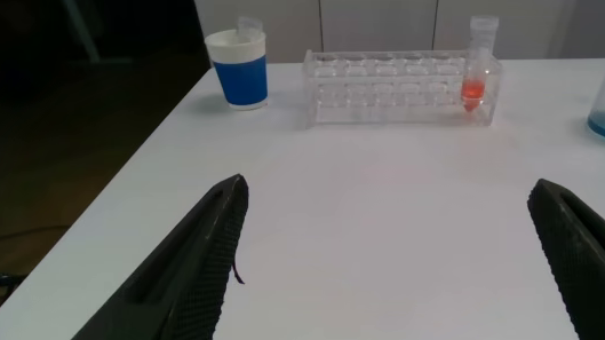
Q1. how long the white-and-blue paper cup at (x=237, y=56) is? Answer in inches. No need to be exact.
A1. 4

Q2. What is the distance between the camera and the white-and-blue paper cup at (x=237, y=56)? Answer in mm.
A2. 466

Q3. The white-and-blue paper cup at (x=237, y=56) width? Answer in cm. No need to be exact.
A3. 6

